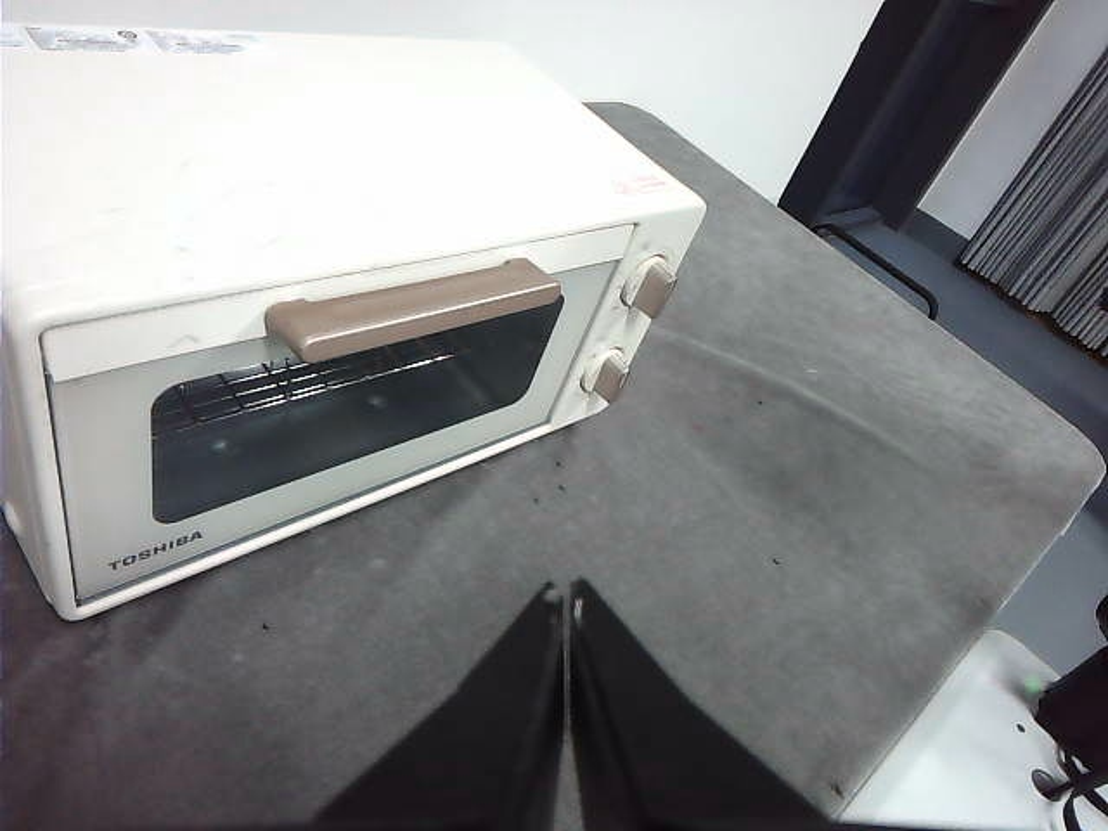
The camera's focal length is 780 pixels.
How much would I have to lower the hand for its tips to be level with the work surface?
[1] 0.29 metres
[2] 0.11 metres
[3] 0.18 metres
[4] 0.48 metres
[1]
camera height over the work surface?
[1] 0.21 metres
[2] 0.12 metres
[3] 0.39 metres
[3]
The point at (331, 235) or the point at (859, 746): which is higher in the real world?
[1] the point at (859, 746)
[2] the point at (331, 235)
[2]
